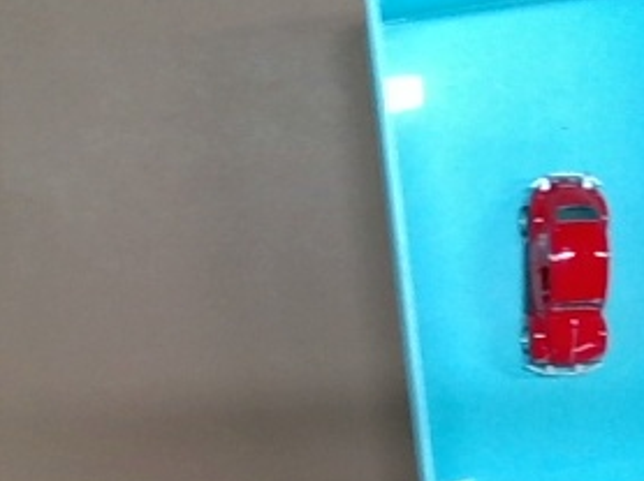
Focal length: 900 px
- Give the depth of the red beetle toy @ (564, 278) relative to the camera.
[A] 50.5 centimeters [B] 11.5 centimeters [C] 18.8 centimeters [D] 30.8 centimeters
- [A] 50.5 centimeters
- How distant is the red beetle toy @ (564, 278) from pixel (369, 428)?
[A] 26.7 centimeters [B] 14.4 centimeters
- [B] 14.4 centimeters
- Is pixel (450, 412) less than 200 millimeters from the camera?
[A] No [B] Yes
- [A] No
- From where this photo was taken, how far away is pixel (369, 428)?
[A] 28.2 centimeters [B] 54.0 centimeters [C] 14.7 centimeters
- [B] 54.0 centimeters
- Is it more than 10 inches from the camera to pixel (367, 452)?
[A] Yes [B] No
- [A] Yes
